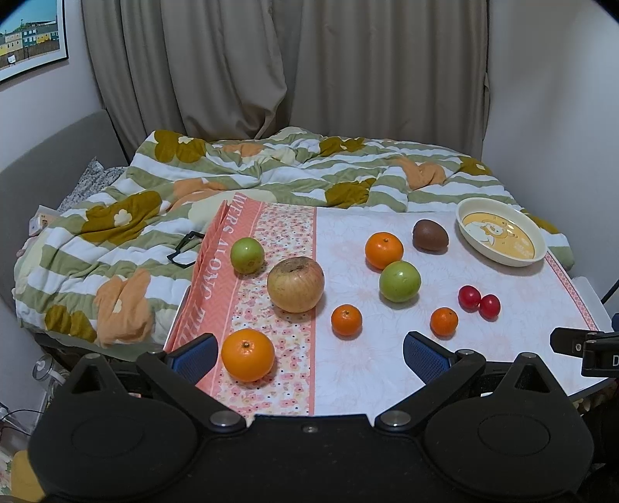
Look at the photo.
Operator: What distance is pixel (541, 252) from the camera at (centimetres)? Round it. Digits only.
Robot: 41
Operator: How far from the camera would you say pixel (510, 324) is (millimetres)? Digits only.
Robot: 338
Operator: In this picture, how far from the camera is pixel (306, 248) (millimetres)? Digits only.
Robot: 470
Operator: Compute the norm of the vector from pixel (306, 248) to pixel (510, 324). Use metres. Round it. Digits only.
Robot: 0.34
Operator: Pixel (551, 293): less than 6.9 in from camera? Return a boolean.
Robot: False
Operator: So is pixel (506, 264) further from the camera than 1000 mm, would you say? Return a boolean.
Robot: False
